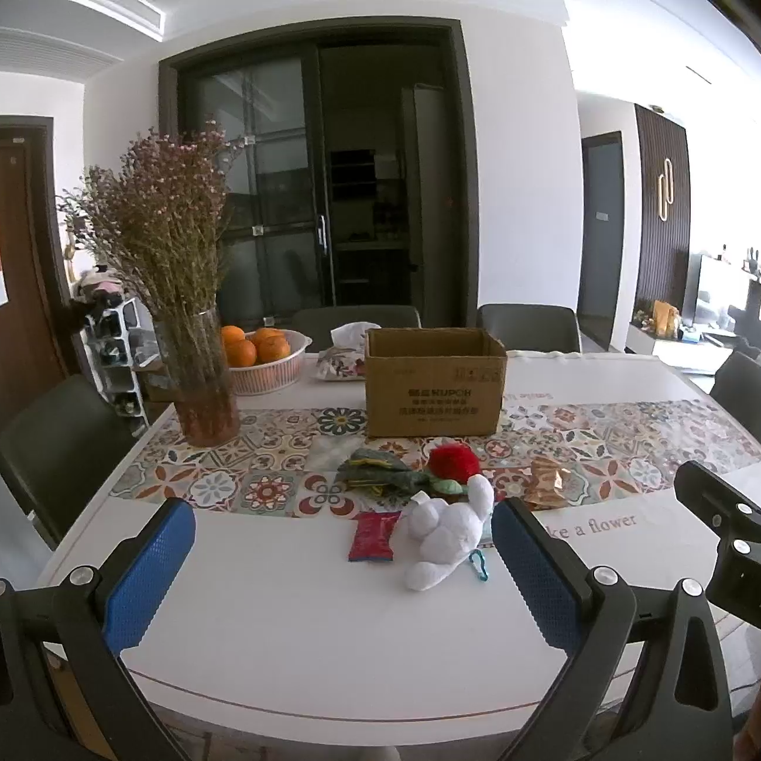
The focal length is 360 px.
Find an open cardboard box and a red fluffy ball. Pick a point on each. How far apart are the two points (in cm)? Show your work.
Open cardboard box: pixel (435, 387), depth ≈ 56.3 cm
Red fluffy ball: pixel (454, 461), depth ≈ 46.0 cm
Difference across the image ≈ 10.2 cm
Depth difference = 56.3 − 46.0 = 10.3 cm
Distance = √(difference across the image² + depth difference²) = √(10.2² + 10.3²) = 14.5 cm
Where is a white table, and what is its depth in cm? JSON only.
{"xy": [289, 615], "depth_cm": 34.1}
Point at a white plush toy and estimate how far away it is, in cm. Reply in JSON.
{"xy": [444, 536], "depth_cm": 36.3}
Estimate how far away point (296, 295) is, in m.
1.861
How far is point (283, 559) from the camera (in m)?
0.412
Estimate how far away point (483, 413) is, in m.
0.580
